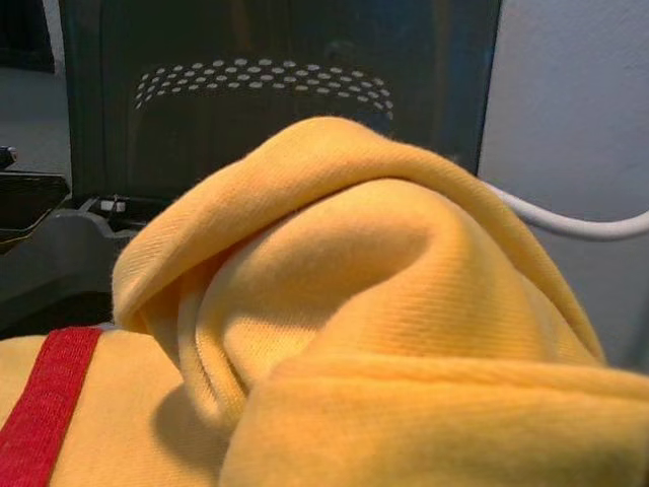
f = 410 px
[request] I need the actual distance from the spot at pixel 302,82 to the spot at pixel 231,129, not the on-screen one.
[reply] 8.2 cm
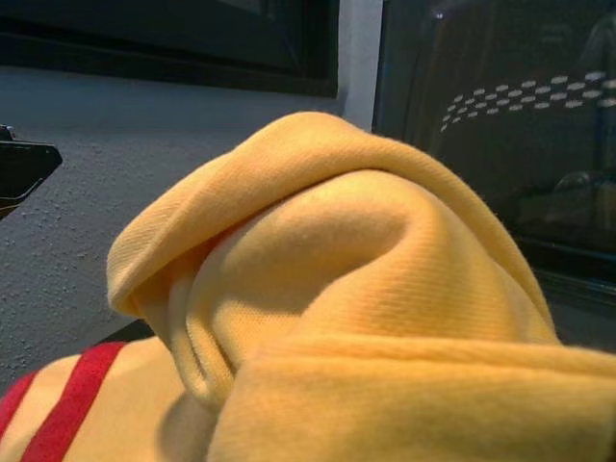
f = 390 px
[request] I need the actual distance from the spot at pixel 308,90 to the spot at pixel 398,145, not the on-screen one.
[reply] 57.6 cm
